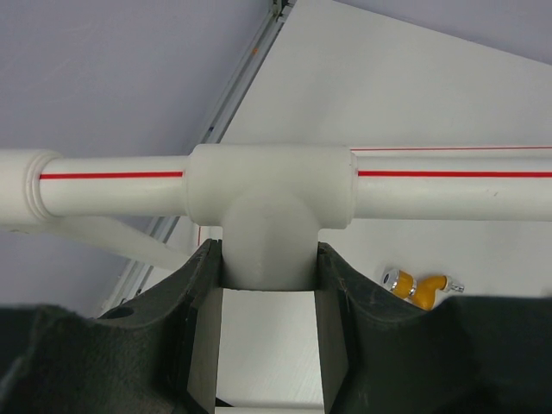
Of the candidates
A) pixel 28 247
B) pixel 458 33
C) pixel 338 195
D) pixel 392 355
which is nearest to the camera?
pixel 392 355

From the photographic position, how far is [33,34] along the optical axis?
11.10 inches

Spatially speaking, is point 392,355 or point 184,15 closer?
point 392,355

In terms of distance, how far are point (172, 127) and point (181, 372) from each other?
0.49 meters

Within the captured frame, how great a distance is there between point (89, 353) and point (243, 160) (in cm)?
8.0

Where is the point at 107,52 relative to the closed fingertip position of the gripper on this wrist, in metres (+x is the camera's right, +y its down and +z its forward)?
(-0.178, -0.185, 0.208)

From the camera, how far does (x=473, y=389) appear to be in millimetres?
37

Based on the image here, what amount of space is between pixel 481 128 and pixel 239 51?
0.44 meters

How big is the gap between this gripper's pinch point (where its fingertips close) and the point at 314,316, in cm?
36.0

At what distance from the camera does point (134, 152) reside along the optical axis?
46.6 cm

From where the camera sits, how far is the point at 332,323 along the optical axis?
0.333 feet

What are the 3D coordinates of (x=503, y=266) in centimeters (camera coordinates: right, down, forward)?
(32.7, 8.4, 48.4)

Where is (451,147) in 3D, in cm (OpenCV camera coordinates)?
(28.0, -9.8, 53.9)

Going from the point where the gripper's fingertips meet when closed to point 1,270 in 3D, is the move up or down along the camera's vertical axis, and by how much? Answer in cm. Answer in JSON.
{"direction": "down", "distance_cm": 4.4}

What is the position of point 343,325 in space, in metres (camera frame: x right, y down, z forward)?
(0.017, 0.029, 0.084)

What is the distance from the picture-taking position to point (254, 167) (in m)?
0.12

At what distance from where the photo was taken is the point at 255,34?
64.7 cm

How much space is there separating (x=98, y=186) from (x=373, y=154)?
1.570 ft

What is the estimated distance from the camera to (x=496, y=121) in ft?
1.80

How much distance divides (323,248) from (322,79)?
20.50 inches

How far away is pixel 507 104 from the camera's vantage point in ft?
1.83

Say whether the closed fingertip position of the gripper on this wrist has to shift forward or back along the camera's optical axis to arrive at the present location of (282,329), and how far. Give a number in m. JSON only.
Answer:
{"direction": "forward", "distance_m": 0.327}

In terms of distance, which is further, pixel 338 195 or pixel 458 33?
pixel 458 33

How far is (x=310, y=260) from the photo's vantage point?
12.1cm

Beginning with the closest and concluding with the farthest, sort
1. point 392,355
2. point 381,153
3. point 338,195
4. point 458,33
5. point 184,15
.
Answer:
point 392,355
point 338,195
point 184,15
point 381,153
point 458,33

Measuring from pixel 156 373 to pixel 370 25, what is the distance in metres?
0.69

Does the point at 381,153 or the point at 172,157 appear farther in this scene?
the point at 381,153
